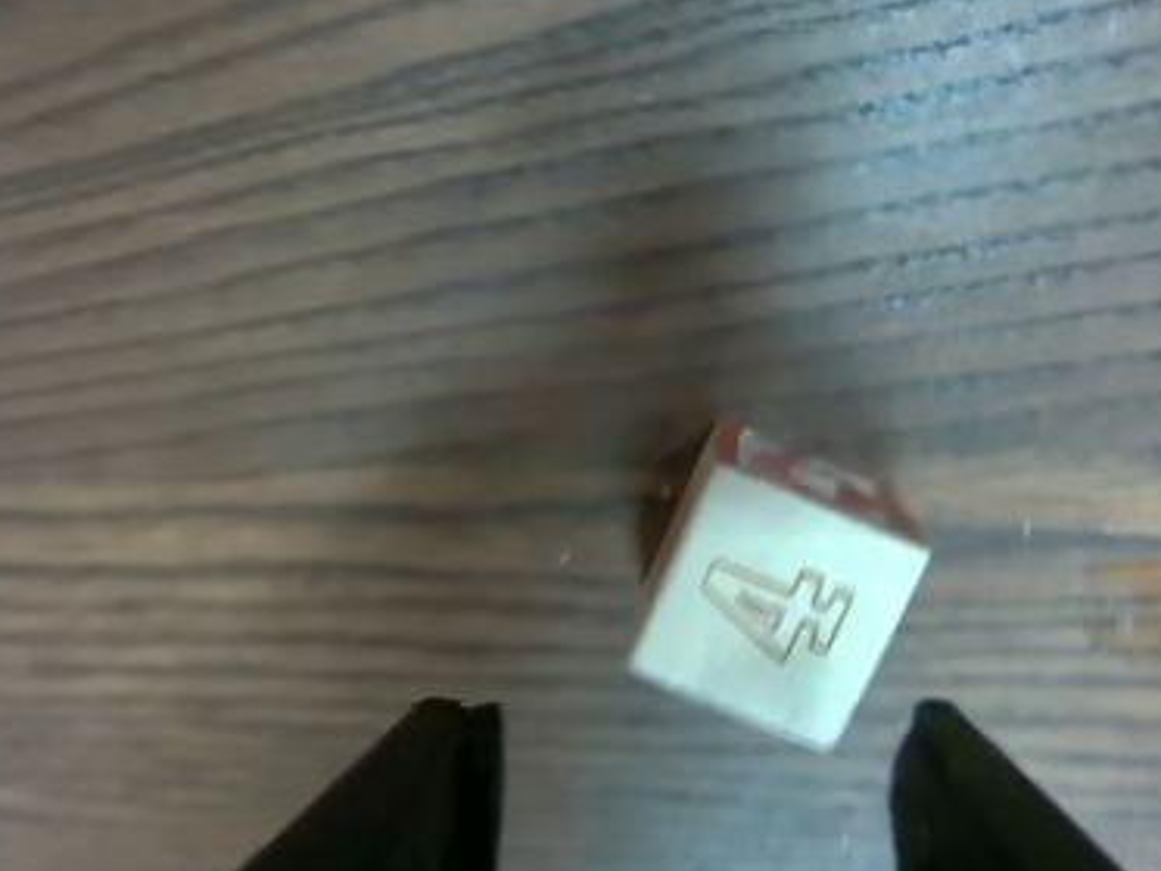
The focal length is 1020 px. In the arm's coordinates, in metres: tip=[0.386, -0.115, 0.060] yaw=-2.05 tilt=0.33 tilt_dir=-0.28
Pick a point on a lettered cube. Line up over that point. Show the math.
Lettered cube: at (795, 552)
Going straight down, the gripper lands at: (673, 637)
Gap right in the picture ≈ 0.015 m
Gap up in the picture ≈ 0.011 m
Picture right, in the arm's axes = (cos(yaw), sin(yaw)) = (cos(-2.05), sin(-2.05)) = (-0.461, -0.887)
Picture up, in the arm's axes = (-sin(yaw), cos(yaw)) = (0.887, -0.461)
Move = gap right * picture right + gap up * picture up = 0.015 * (-0.461, -0.887) + 0.011 * (0.887, -0.461) = (0.003, -0.018) m
Target = tip + move = (0.386, -0.115) + (0.003, -0.018) = (0.389, -0.133) m
Distance to move = sqrt(0.003^2 + (-0.018)^2) = 0.018 m
Lined up before moving (within 0.02 m)? 0.018 < 0.02, so yes
